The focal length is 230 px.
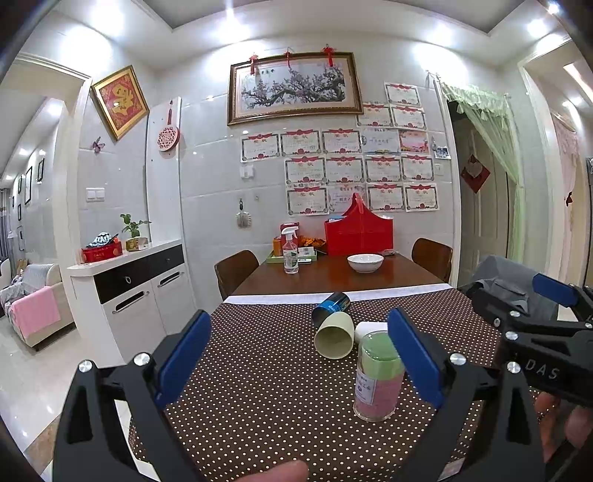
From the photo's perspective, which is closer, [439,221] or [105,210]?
[105,210]

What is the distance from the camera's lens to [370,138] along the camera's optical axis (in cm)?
141.1

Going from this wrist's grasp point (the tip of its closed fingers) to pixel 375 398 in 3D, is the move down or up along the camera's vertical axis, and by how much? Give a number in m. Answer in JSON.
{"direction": "down", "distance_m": 0.167}

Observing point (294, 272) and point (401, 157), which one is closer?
point (294, 272)

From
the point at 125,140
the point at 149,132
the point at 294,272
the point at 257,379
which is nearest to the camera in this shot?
the point at 257,379

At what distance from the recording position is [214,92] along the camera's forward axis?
4.641 feet

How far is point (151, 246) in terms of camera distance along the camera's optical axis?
1304 mm

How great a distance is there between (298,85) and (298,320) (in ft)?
5.183

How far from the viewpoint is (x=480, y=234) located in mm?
1912

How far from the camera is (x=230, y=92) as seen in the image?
1399mm

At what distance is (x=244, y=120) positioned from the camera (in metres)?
1.438

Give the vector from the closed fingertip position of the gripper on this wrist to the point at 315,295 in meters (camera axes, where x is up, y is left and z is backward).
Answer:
(-0.129, -0.060, -0.658)

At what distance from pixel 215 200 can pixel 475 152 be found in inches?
103.02

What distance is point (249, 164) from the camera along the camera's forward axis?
151.1 cm

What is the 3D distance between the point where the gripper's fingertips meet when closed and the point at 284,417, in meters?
0.281

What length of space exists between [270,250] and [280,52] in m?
1.584

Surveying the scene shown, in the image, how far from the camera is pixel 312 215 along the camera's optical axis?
5.054ft

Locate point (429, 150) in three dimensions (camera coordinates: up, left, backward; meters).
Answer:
(0.730, -0.974, -1.381)

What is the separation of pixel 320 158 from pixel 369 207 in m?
0.471

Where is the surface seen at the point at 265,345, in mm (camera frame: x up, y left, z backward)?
(-229, 78, -504)

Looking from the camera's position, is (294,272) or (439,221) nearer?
(294,272)

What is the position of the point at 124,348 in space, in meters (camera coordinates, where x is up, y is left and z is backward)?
(-0.539, 0.940, -0.879)

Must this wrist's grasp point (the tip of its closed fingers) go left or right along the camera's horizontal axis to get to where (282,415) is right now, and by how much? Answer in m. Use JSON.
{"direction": "left", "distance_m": 0.026}

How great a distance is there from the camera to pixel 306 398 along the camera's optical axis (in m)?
0.331

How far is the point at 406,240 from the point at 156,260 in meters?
1.728

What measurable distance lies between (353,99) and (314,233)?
1.023 meters

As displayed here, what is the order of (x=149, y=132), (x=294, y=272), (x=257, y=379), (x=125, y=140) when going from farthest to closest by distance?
1. (x=149, y=132)
2. (x=125, y=140)
3. (x=294, y=272)
4. (x=257, y=379)
